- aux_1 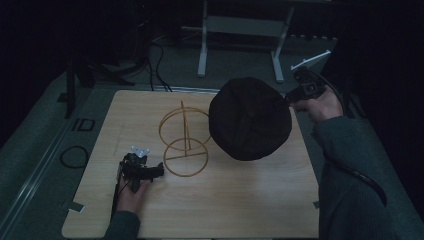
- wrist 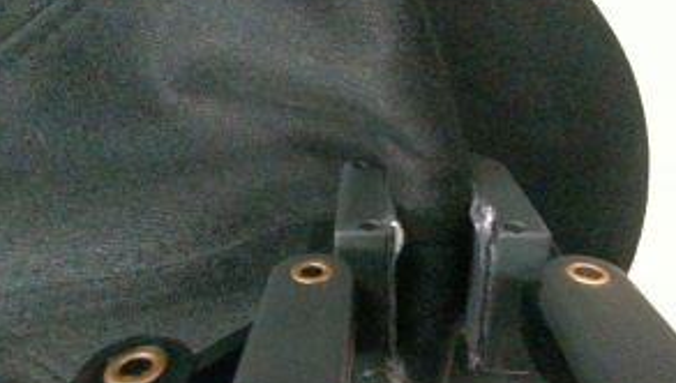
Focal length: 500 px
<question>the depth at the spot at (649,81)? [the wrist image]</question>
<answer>Roughly 333 mm</answer>
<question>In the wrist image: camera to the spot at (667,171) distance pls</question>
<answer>Roughly 325 mm</answer>
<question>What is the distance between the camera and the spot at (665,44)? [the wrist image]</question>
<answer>Roughly 331 mm</answer>
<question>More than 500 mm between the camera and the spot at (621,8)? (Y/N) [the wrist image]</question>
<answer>N</answer>
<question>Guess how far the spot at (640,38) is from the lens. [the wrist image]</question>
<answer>Roughly 337 mm</answer>
